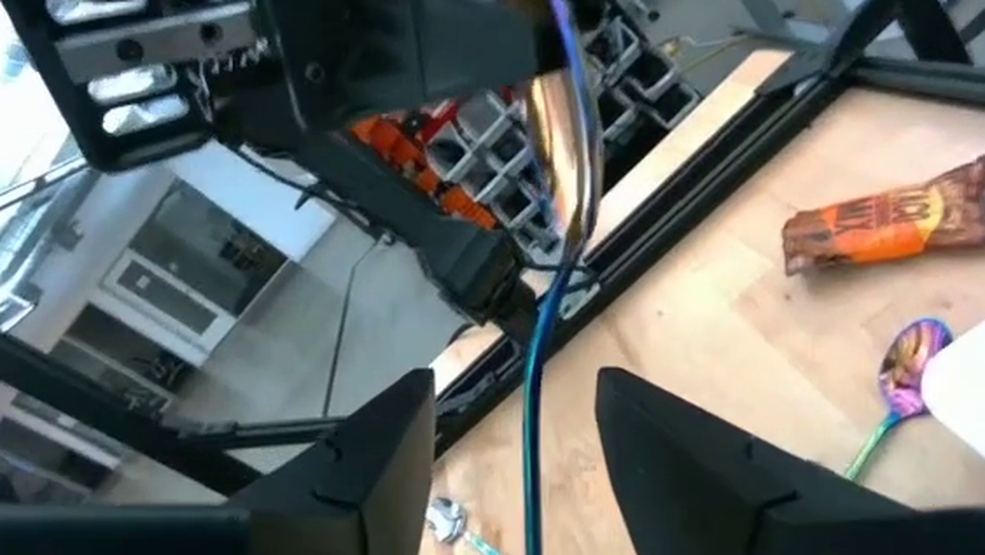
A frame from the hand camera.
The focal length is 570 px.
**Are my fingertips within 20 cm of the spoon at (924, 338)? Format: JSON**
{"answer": false}

